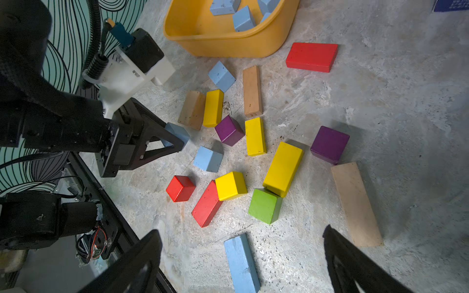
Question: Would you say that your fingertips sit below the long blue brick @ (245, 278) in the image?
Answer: no

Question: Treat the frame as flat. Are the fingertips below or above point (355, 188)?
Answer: below

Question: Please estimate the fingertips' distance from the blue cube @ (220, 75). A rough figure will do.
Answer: around 9 inches

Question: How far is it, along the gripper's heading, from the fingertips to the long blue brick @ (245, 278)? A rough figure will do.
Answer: around 2 inches

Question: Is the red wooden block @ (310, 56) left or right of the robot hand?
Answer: right

